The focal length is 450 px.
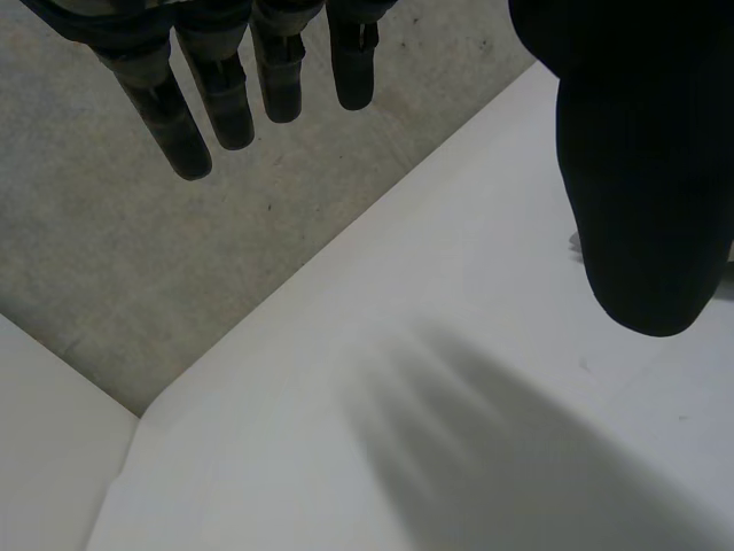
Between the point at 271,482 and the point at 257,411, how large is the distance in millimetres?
108

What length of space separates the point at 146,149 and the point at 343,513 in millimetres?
547

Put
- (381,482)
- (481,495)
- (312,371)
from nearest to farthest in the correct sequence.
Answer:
(481,495) → (381,482) → (312,371)

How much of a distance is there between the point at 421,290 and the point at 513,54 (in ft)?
1.757

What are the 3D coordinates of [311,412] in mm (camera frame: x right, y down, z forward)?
(-44, 104, 349)

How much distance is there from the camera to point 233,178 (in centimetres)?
64.3

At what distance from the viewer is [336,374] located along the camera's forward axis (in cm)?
36.9

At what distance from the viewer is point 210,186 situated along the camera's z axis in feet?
2.087

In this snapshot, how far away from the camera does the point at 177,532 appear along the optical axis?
1.126 feet

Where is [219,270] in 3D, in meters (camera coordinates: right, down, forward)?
(-0.220, -0.013, 0.667)

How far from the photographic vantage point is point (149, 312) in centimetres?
65.3

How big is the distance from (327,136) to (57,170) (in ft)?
1.182

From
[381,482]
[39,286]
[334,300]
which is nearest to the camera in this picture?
[381,482]

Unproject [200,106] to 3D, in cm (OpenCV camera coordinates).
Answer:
(-22.7, -23.4, 60.4)

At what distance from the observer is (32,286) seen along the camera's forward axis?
1.972ft

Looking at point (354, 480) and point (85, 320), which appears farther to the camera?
point (85, 320)

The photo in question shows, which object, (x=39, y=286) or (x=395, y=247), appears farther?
(x=39, y=286)

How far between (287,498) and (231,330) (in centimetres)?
43.8

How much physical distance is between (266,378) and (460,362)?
0.244 m

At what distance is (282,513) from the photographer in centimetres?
27.9

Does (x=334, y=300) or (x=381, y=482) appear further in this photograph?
(x=334, y=300)

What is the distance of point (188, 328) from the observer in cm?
67.5

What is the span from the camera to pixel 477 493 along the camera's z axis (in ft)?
0.667
